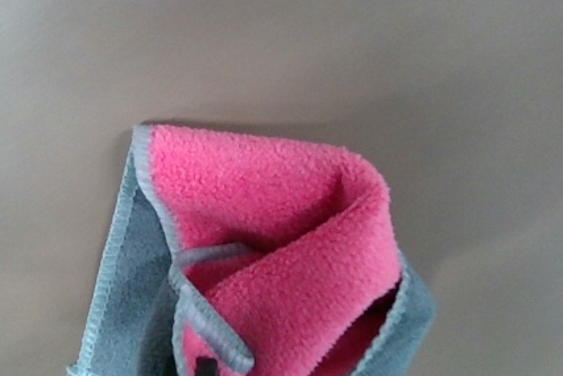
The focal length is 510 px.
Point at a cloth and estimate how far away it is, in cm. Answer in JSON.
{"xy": [253, 279], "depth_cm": 15.5}
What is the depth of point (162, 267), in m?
0.187
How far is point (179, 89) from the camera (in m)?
0.178
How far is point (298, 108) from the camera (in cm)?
18.7
